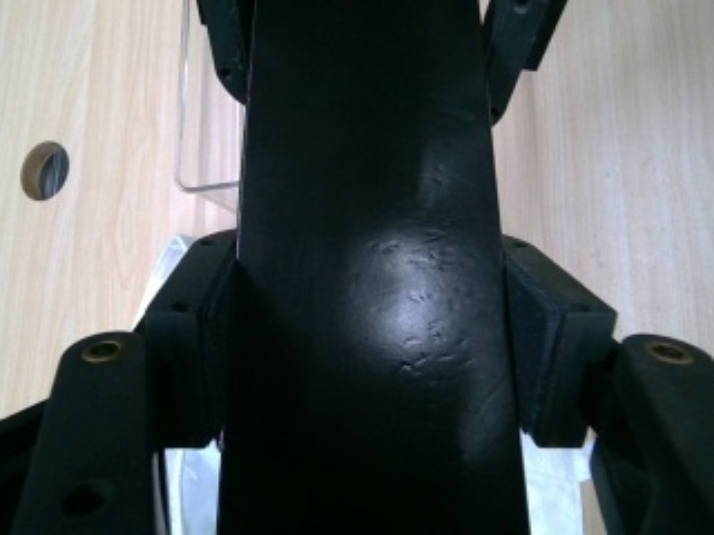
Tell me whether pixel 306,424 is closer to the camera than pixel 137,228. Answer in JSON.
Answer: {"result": true}
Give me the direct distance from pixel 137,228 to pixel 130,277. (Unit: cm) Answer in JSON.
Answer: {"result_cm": 4}
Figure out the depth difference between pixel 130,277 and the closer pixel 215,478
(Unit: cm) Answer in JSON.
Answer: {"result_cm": 8}
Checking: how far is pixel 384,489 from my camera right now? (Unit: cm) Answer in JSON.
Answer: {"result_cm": 8}
